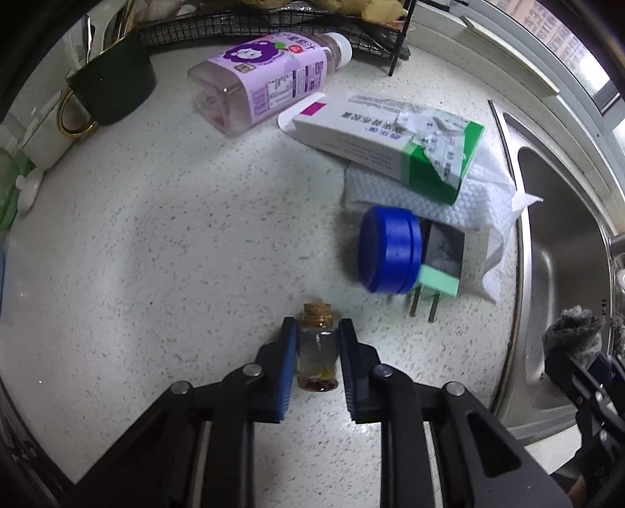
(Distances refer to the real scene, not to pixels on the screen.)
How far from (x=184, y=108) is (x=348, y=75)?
0.577 feet

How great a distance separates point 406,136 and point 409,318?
11.3cm

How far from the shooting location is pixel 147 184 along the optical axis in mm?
153

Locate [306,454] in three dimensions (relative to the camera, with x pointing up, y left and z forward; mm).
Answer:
(-126, 5, 119)

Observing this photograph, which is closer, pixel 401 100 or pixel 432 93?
pixel 401 100

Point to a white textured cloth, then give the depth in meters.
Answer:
(480,199), 0.121 meters

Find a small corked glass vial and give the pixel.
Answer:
(317, 349)

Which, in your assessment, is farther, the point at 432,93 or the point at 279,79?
the point at 432,93

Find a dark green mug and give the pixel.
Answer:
(113, 86)

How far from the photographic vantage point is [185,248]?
0.473 feet

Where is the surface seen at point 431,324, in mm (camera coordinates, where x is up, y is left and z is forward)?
(-43, -80, 146)

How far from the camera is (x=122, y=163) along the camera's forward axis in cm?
15.6

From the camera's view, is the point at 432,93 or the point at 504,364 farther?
the point at 432,93

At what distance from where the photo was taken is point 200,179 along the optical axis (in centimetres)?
15.7

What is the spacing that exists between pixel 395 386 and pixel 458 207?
11.2 cm

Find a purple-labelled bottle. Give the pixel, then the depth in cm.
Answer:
(265, 84), 13.2 cm

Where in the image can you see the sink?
[563,234]

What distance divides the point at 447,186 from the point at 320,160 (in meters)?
0.097

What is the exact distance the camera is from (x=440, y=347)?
14.2cm

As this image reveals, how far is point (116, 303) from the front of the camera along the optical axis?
5.05 inches

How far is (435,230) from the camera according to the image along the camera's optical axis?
0.410 feet

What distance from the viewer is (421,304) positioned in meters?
0.149

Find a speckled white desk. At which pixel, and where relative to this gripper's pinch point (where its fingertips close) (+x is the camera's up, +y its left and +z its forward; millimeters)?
[164,242], offset (48, 106, 13)
